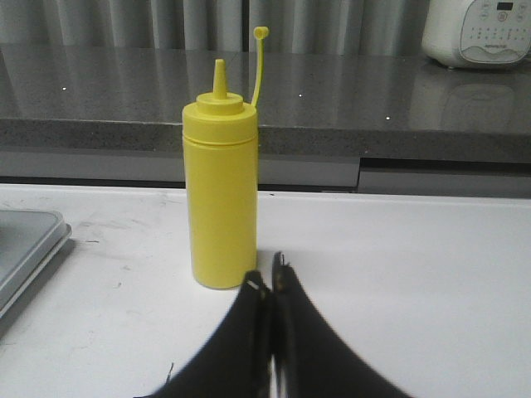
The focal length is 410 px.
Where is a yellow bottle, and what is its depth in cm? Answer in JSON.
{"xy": [220, 123], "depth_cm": 30.8}
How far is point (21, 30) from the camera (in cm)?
106.9
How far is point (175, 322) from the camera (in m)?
0.341
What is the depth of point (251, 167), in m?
0.341
